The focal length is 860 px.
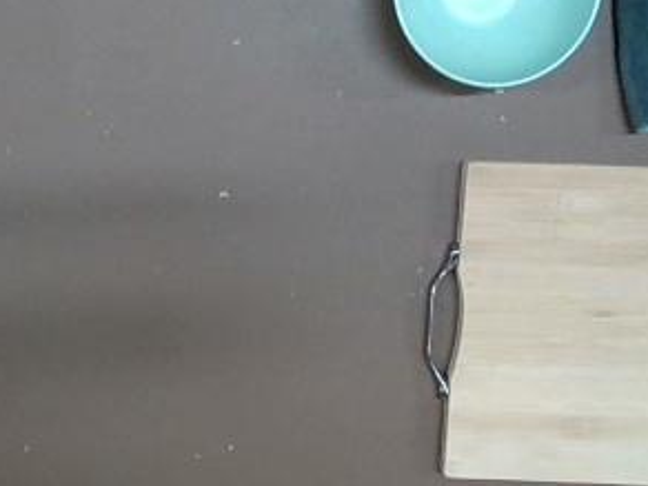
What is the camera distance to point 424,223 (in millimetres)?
627

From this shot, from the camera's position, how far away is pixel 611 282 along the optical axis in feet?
2.097

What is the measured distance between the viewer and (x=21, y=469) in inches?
25.34

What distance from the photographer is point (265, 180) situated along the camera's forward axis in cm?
61.3

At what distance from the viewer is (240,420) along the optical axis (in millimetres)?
648

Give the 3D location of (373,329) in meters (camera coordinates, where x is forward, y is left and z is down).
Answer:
(0.641, -0.035, 0.063)

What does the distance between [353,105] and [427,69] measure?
0.057 meters

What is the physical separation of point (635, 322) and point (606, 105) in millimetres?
159

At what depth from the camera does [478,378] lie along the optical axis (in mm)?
647

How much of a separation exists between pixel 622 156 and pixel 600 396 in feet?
0.578

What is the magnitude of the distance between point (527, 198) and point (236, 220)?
20.7 cm

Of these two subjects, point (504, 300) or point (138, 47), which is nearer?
point (138, 47)

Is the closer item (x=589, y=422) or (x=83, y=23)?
(x=83, y=23)

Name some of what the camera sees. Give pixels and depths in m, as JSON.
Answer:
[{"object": "cutting board", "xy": [635, 325], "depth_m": 0.646}]

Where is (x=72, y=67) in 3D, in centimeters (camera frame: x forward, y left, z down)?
(58.7, 17.8, -12.4)

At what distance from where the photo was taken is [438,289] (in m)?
0.637

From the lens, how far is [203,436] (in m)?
0.648

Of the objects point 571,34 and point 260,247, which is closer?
point 571,34
